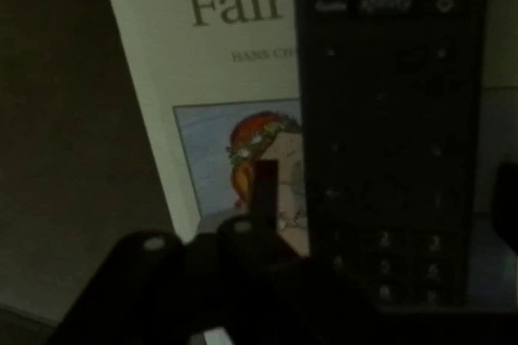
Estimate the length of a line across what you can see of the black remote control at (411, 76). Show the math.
Actual size ≈ 4.1 cm
Edges: (299, 76), (480, 76)
Size in pixels = 480 - 299 = 181 px
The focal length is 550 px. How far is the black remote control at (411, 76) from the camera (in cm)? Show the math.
Depth = focal length * actual size / size in pixels = 550 * 4.1 / 181 = 12.5 cm
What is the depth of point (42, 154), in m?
0.218
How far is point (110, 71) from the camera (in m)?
0.203
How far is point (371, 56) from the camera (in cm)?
12.5
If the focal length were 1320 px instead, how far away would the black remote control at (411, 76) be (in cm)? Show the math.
Depth = focal length * actual size / size in pixels = 1320 * 4.1 / 181 = 29.9 cm
